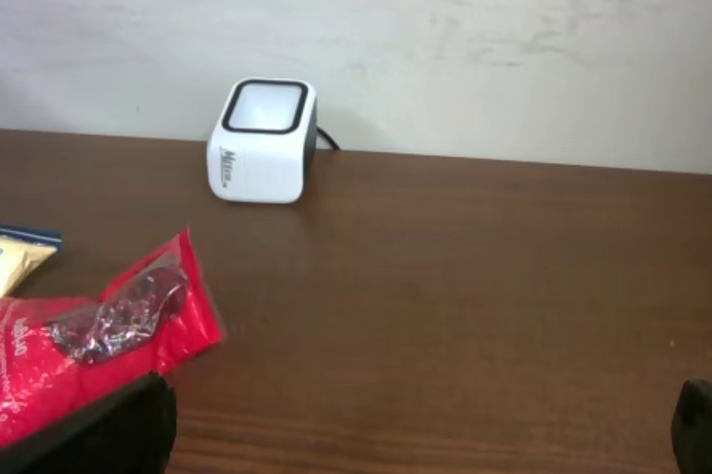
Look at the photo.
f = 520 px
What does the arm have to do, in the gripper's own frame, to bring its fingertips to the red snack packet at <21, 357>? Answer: 21.1 cm to the left, 11.1 cm down, 14.1 cm forward
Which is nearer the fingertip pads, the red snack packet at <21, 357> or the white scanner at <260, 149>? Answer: red snack packet
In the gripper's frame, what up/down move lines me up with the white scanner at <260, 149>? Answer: 7.4 cm down
